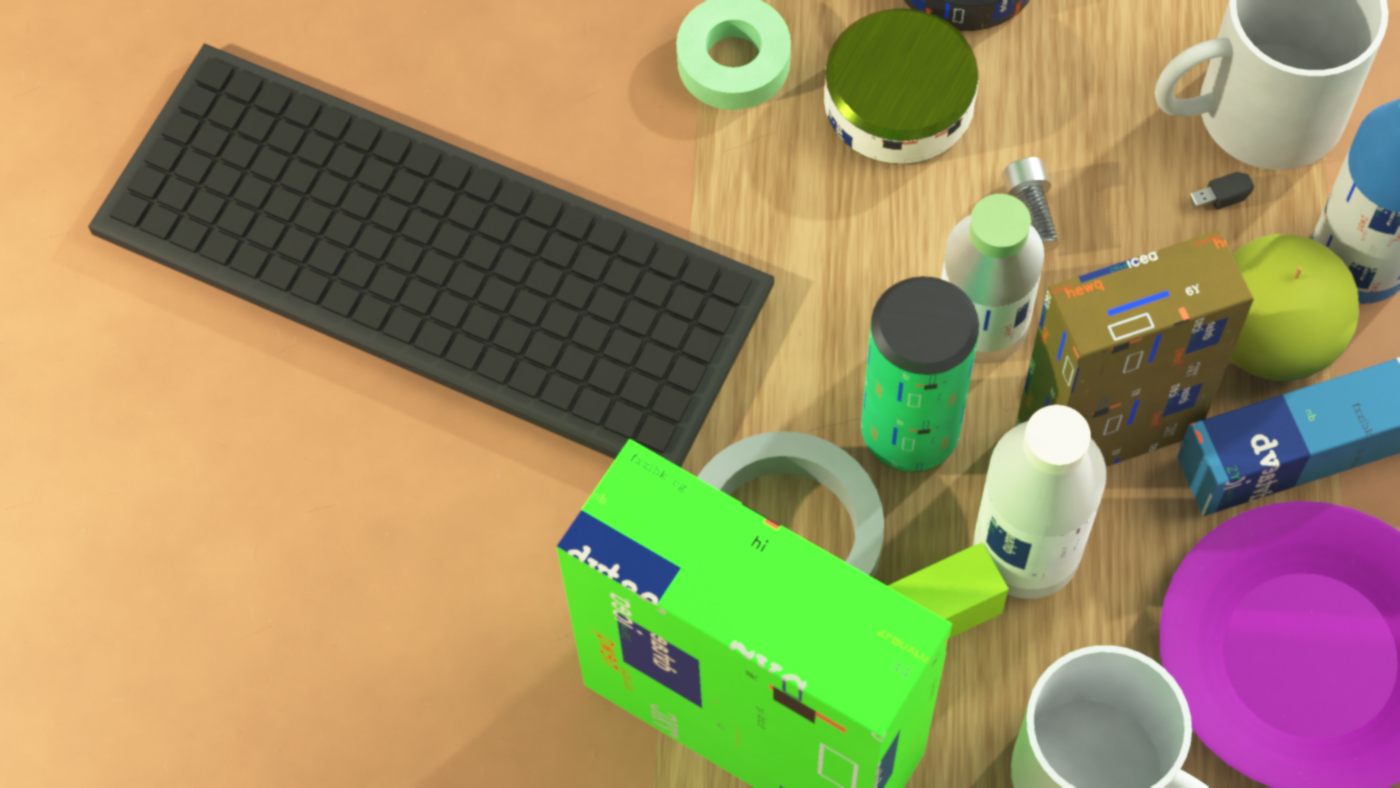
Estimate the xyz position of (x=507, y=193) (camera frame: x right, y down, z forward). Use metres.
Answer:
(-0.106, -0.111, 1.415)

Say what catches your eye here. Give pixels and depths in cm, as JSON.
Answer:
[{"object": "bolt", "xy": [1032, 192], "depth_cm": 140.6}, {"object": "keyboard", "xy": [434, 258], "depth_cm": 139.9}]

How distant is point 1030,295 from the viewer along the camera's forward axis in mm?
1329

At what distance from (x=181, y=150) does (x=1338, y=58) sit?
0.649 meters

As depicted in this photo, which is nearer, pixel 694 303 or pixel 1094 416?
pixel 1094 416

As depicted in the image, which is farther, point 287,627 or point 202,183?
point 202,183

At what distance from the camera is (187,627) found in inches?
52.52

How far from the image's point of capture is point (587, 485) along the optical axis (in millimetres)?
1362

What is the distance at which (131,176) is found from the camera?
4.683ft

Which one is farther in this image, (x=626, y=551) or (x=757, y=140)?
(x=757, y=140)

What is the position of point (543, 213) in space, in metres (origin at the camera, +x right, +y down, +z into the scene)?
(-0.086, -0.099, 1.409)

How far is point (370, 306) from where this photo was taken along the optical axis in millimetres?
1388

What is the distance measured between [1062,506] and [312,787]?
1.324 ft

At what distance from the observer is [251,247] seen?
1.404m

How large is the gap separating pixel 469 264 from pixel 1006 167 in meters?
0.300

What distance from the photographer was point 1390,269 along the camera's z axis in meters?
1.358

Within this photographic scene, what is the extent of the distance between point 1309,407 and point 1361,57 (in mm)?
187

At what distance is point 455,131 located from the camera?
4.761 feet
